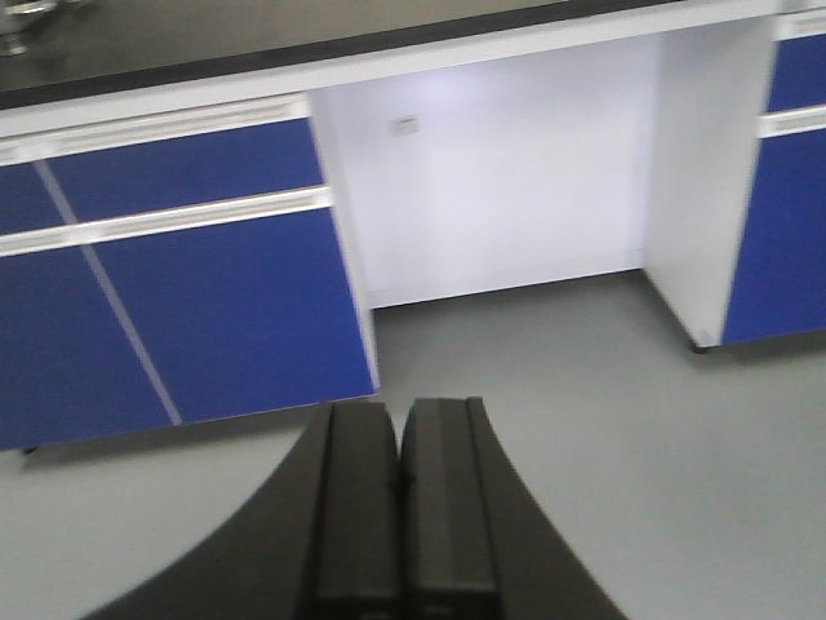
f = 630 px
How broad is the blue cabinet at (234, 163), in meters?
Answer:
0.101
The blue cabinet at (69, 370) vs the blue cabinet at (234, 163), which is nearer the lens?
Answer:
blue cabinet at (234, 163)
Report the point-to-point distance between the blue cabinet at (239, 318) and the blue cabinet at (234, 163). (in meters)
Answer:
0.285
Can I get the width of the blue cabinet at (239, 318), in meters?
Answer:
0.361
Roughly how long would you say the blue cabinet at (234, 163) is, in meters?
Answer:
0.365
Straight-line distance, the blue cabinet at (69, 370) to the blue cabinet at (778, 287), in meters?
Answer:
1.253
